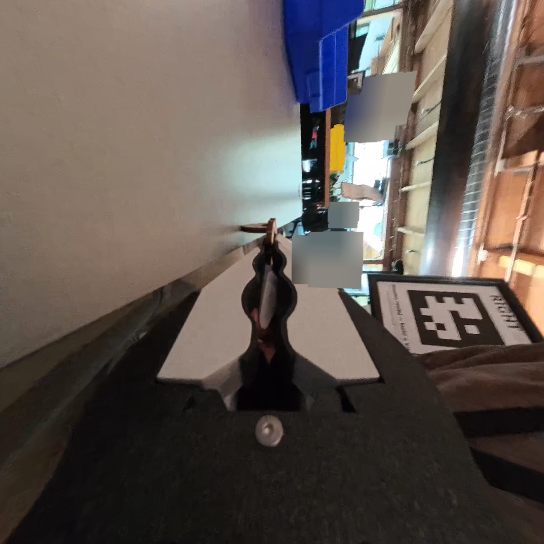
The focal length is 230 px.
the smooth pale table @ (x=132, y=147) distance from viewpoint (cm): 6.5
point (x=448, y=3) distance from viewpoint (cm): 416.6
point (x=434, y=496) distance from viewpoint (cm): 4.1
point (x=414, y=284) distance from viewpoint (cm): 58.2
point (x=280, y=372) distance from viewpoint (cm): 17.9
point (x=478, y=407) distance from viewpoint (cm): 21.5
